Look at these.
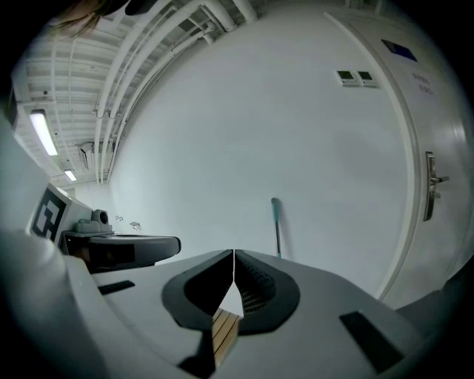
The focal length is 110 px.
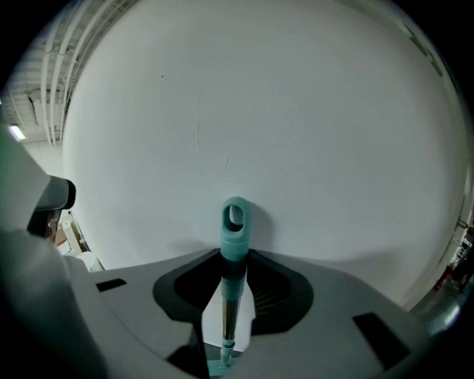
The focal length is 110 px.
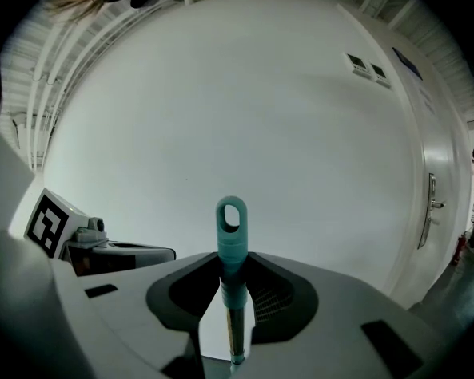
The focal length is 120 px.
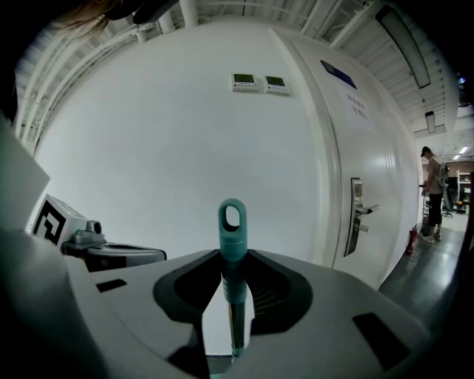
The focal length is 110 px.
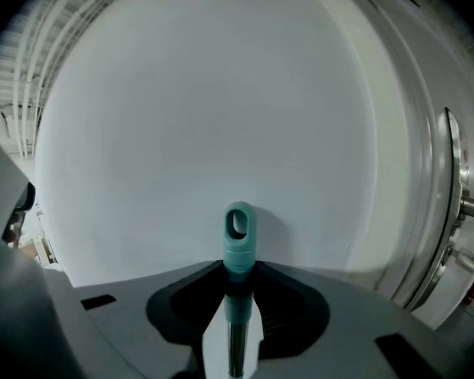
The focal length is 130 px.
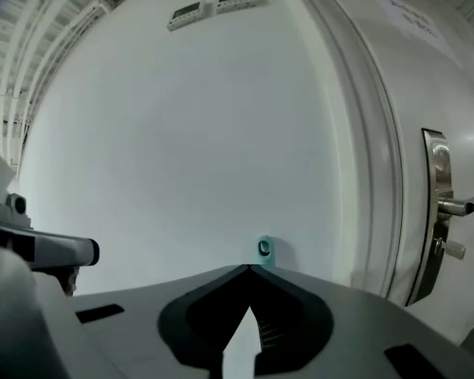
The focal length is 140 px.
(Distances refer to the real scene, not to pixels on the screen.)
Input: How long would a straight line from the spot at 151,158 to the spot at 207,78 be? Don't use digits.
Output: sixteen centimetres
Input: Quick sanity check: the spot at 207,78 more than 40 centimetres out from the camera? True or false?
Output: false
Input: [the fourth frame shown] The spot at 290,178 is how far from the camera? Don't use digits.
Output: thirty-one centimetres
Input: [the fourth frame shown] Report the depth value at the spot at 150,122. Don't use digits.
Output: twenty-eight centimetres
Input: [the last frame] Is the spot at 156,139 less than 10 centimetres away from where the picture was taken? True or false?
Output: false
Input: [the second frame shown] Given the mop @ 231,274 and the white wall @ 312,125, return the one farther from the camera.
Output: the mop
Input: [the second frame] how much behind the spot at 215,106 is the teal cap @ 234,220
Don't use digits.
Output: three centimetres
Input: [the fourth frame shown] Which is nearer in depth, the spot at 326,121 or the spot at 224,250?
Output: the spot at 224,250
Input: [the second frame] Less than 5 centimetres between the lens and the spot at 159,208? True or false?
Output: false
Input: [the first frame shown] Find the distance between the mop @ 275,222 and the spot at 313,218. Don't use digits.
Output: sixteen centimetres
